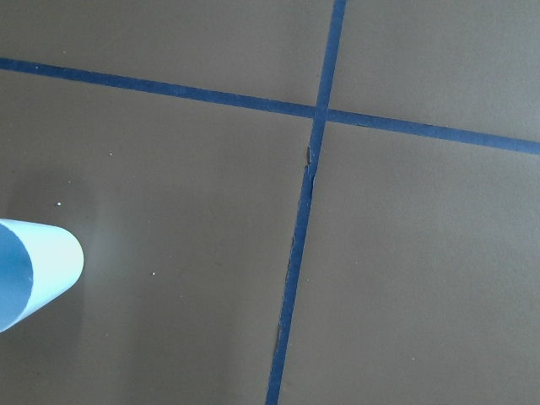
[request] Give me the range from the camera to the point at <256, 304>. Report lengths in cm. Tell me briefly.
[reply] Looking through the camera, the point at <256, 304> is about 32.7 cm away.
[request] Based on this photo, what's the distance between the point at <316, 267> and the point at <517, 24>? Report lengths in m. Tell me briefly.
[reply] The distance from the point at <316, 267> to the point at <517, 24> is 0.264 m.
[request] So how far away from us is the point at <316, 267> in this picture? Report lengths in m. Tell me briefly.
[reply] From where the picture was taken, the point at <316, 267> is about 0.327 m away.
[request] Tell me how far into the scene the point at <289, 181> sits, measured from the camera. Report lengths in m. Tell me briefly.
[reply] The camera sees the point at <289, 181> at a depth of 0.328 m.
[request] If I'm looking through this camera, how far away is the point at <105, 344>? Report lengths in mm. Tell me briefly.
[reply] Looking through the camera, the point at <105, 344> is about 330 mm away.
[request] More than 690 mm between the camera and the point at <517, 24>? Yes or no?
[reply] no
